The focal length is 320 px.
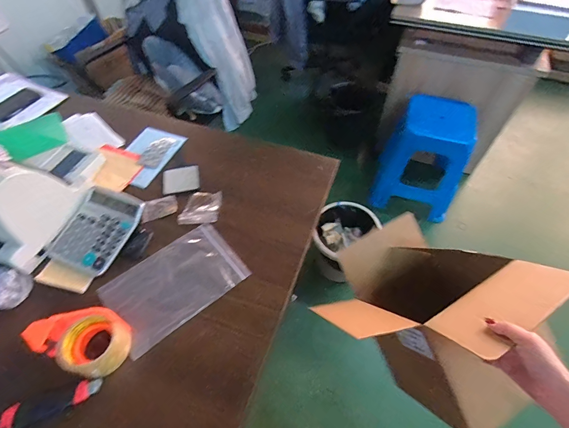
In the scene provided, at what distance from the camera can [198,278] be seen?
25.74 inches

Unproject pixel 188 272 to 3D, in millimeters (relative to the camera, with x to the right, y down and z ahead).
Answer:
(-198, 121, 662)

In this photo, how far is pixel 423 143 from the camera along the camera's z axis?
1.45 metres

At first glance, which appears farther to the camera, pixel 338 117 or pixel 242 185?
pixel 338 117

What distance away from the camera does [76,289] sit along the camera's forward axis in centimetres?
64.5

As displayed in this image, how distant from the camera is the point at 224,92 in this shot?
1545 millimetres

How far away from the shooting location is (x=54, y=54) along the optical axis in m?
1.68

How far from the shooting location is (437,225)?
1732mm

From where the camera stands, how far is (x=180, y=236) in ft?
2.34

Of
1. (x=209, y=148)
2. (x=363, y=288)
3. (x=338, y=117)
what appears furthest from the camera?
(x=338, y=117)

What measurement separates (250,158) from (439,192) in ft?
3.63

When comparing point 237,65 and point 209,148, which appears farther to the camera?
point 237,65

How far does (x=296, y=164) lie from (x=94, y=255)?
1.677 ft

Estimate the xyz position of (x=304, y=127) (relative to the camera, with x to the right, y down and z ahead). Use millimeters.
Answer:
(124, -535, 1996)

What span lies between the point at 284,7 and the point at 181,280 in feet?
6.05

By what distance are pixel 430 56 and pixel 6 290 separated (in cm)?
186.8

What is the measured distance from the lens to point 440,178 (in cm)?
159.3

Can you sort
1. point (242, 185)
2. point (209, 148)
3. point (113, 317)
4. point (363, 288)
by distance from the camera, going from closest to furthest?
point (113, 317)
point (363, 288)
point (242, 185)
point (209, 148)

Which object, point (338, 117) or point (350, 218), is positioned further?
point (338, 117)

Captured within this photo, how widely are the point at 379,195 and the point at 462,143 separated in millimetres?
481

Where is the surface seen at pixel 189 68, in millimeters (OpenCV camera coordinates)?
(-428, -654, 1447)

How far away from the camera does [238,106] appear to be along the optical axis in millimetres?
1649

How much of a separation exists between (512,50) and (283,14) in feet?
4.08
